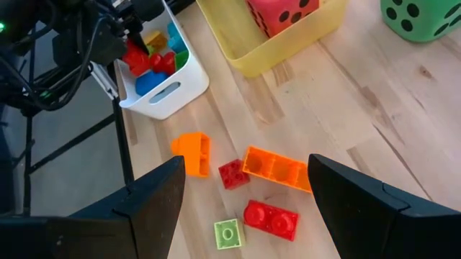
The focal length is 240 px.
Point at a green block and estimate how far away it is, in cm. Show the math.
Location: (228, 234)
Opposite edges: (215, 236), (242, 232)
Size in the image = √((242 − 215)² + (236 − 232)²) = 27 px
Physical size ≈ 3.6 cm
Depth = focal length × physical size ÷ size in the image = 240 × 3.6 ÷ 27 = 32.0 cm
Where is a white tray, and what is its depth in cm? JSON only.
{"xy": [169, 93], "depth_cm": 36.5}
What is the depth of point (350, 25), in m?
0.34
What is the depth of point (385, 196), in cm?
6.6
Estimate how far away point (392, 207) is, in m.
0.06
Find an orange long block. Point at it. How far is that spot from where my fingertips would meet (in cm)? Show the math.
Where the fingertips would meet: pixel (252, 168), depth ≈ 10.9 cm
Orange long block: pixel (277, 169), depth ≈ 27.6 cm
Ahead = object depth − fingertip depth = 27.6 − 10.9 = 16.7 cm
Right of the fingertips ≈ 4.6 cm
Down from the fingertips ≈ 3.0 cm
Distance = √(ahead² + right² + down²) = √(16.7² + 4.6² + 3.0²) = 17.6 cm
